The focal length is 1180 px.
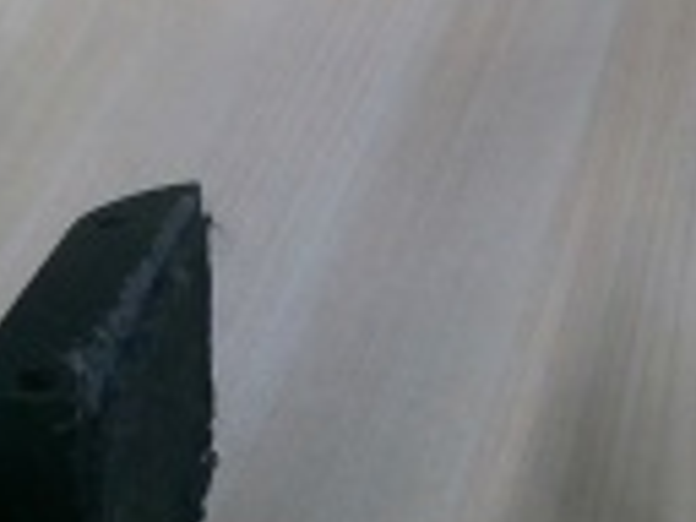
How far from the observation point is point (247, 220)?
190mm

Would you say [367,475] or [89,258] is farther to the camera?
[367,475]

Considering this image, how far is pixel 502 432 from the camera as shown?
166 millimetres

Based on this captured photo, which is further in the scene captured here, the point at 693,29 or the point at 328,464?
the point at 693,29

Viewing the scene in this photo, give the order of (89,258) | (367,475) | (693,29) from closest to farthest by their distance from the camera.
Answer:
(89,258) → (367,475) → (693,29)

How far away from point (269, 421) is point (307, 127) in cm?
5.4

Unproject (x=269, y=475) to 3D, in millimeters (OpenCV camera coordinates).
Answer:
(-11, 29, 165)

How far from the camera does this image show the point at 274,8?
0.217 m

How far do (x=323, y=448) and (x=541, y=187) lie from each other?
0.056 metres

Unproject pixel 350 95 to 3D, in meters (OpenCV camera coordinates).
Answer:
(0.001, -0.029, 0.203)

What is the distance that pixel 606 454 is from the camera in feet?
0.534

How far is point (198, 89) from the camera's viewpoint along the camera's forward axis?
207 millimetres

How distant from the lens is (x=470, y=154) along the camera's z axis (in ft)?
0.636

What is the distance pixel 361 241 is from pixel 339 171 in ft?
0.048

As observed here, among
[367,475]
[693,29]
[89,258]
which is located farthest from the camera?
[693,29]

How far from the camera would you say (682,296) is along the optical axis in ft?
0.576

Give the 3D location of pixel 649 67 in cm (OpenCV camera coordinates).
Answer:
(5.2, -3.4, 20.1)

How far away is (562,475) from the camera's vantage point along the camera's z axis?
0.161 meters

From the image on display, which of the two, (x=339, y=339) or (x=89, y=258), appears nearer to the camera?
(x=89, y=258)

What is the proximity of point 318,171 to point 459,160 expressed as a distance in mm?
23

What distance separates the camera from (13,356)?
7.7 centimetres

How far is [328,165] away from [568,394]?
5.6 centimetres

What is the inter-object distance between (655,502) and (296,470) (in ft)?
0.161
